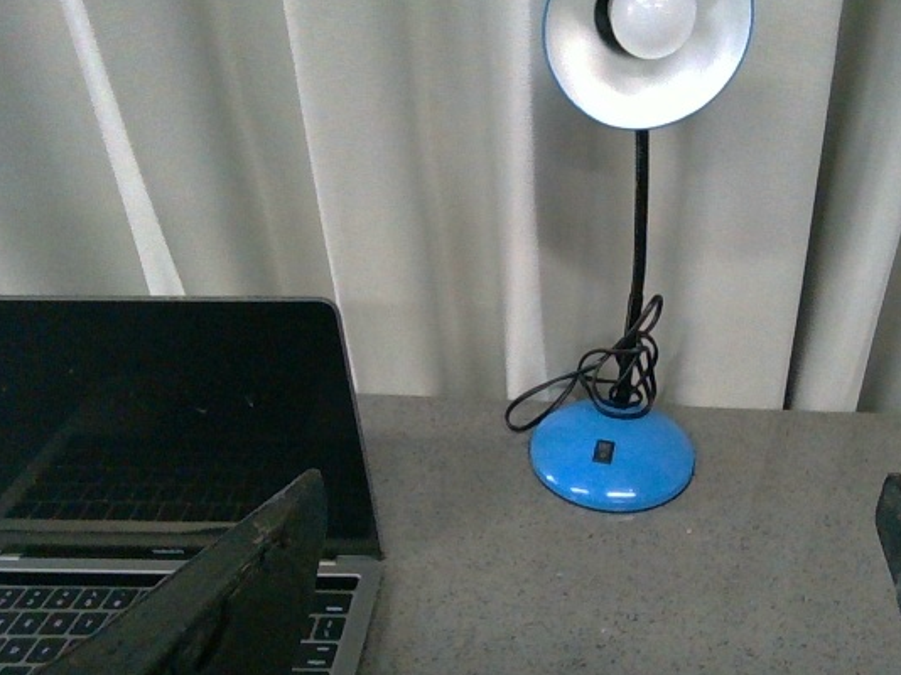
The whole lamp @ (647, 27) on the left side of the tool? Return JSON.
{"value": false}

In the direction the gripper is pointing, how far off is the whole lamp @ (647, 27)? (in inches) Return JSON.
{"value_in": 13.1}

